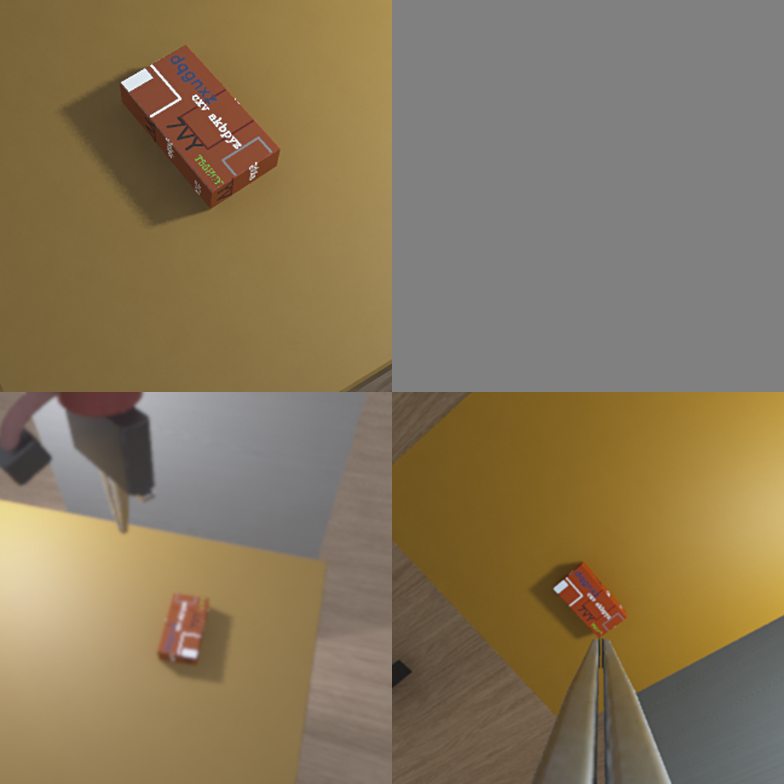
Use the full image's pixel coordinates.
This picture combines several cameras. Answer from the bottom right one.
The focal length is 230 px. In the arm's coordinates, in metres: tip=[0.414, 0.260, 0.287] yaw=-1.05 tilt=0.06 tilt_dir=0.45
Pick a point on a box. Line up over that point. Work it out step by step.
Box: at (590, 599)
Where the gripper would land: (600, 564)
Error right in the picture ~ -0.014 m
Error up in the picture ~ -0.049 m
Picture right, in the arm's axes = (cos(yaw), sin(yaw)) = (cos(-1.05), sin(-1.05)) = (0.498, -0.867)
Picture up, in the arm's axes = (-sin(yaw), cos(yaw)) = (0.867, 0.498)
Move = error right * picture right + error up * picture up = -0.014 * (0.498, -0.867) + (-0.049) * (0.867, 0.498) = (-0.049, -0.012) m
Target = tip + move = (0.414, 0.260) + (-0.049, -0.012) = (0.365, 0.248) m
Length of the move = sqrt((-0.049)**2 + (-0.012)**2) = 0.050 m
Lined up to begin with (within 0.02 m)? 0.050 >= 0.02, so no
